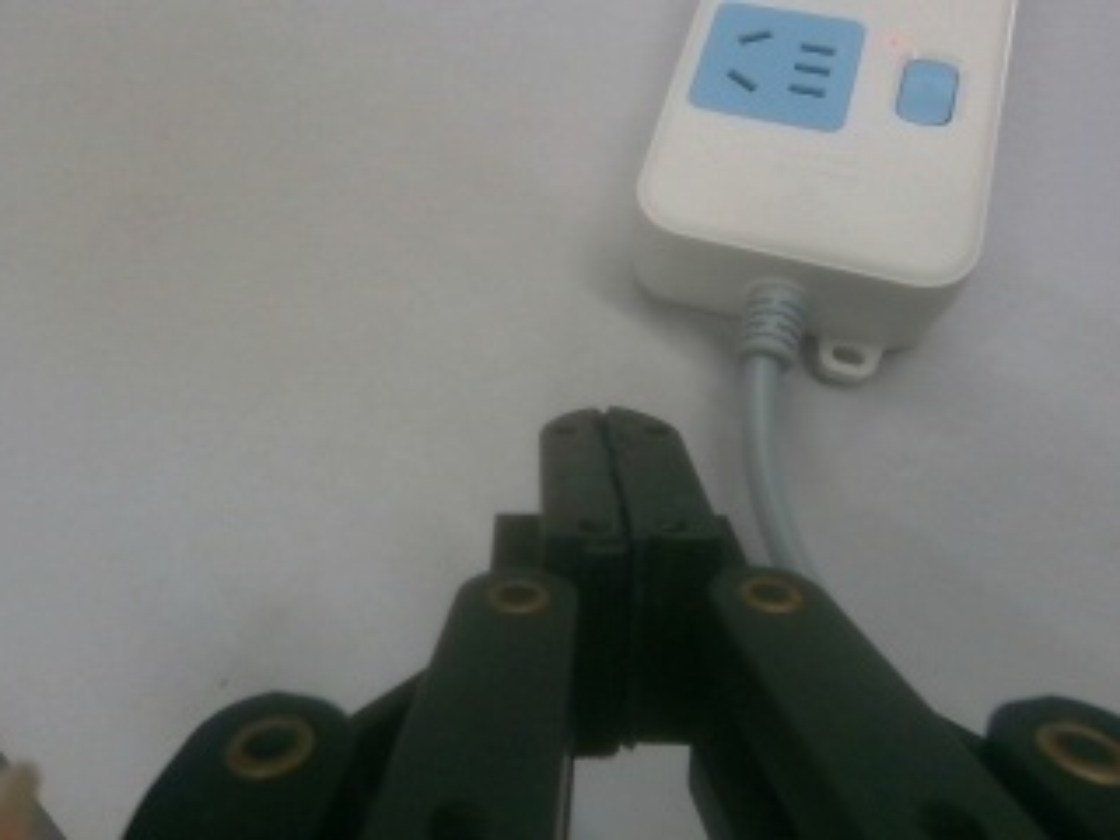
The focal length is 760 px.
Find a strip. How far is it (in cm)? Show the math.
Pixel: (817, 159)
Opposite edges: (648, 150), (988, 198)
Size in the image = sqrt((988 - 648)^2 + (198 - 150)^2) = 343 px
Real size ≈ 6.9 cm
Depth = focal length * real size / size in the image = 760 * 6.9 / 343 = 15.3 cm
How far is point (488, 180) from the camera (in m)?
0.200
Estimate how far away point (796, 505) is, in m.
0.160
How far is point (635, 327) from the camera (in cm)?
18.0
